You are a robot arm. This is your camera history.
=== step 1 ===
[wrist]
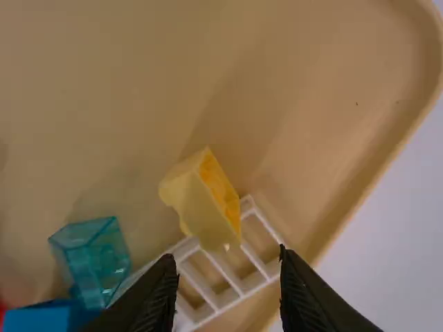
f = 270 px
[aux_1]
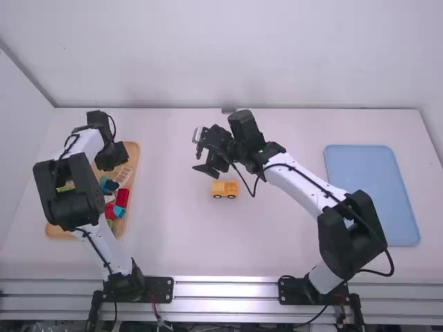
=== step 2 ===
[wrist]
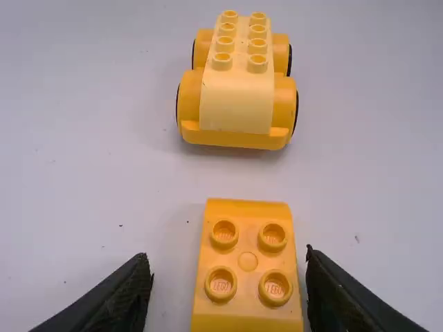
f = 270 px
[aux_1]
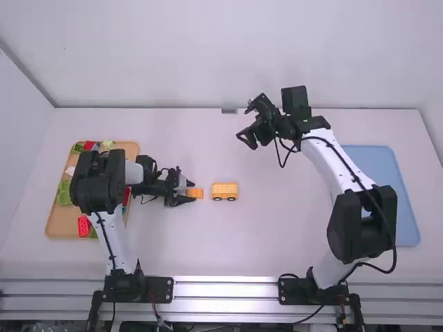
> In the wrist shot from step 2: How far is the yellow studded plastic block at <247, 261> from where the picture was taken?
roughly 8.5 centimeters
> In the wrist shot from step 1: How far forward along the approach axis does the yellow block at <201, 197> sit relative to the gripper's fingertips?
roughly 0.7 centimeters
